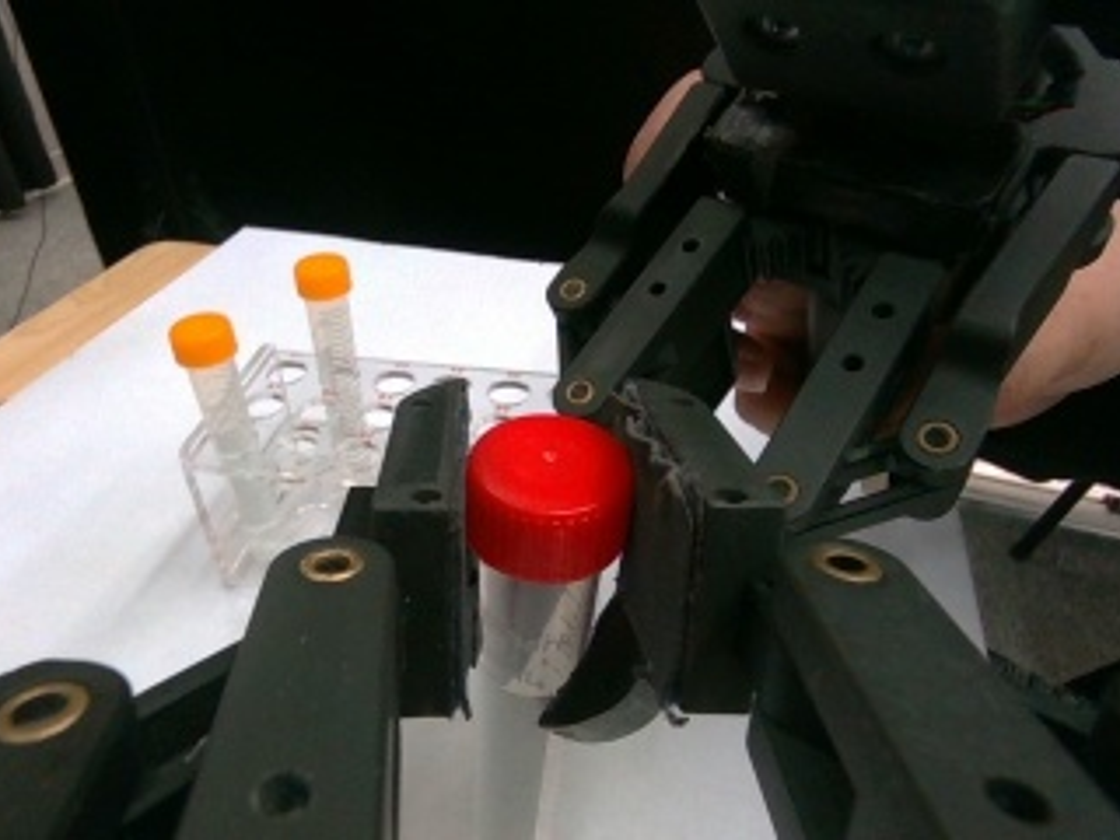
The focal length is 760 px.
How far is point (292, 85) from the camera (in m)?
1.203
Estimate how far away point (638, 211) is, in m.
0.144
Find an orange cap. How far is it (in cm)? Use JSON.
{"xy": [201, 334], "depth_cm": 25.5}
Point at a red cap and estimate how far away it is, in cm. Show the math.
Position in the image: (547, 463)
Opposite edges: (549, 414), (549, 582)
Apparent size = 582 − 414 = 168 px
Physical size ≈ 2.1 cm
Distance = focal length × physical size ÷ apparent size = 760 × 2.1 ÷ 168 = 9.5 cm
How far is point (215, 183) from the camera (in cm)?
145.3
